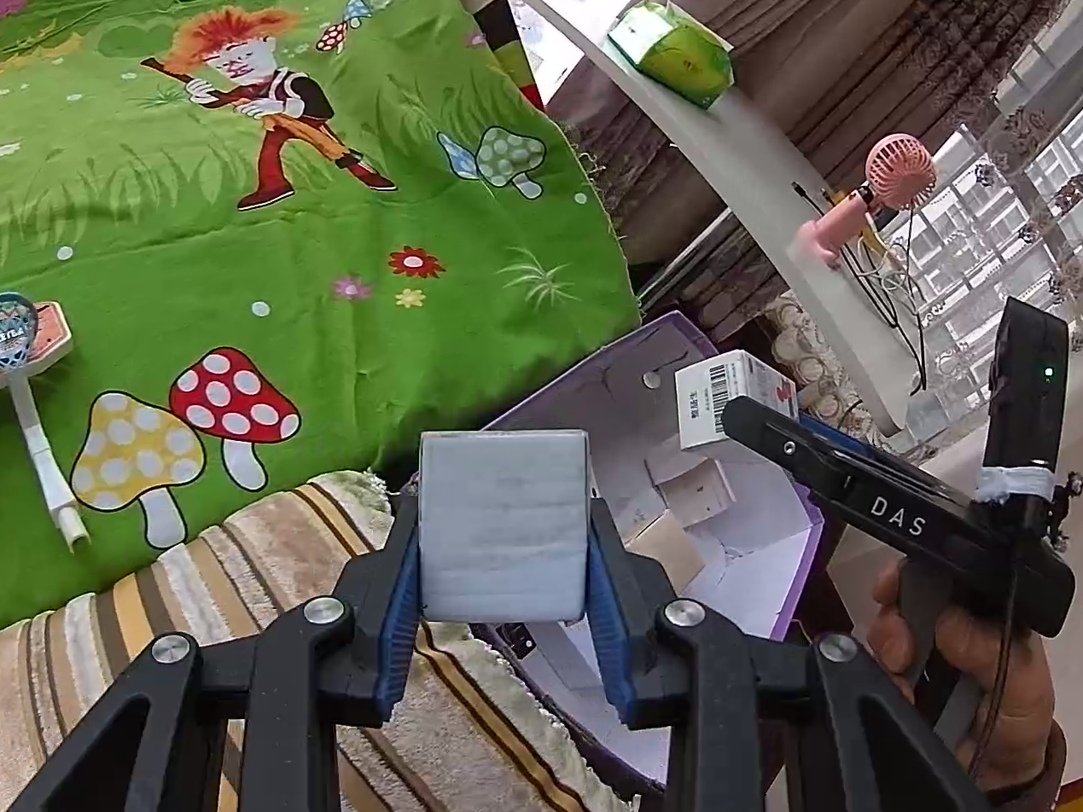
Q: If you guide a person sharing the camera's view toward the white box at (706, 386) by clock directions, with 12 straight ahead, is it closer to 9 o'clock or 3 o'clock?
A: 3 o'clock.
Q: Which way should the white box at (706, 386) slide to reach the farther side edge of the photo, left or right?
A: Left.
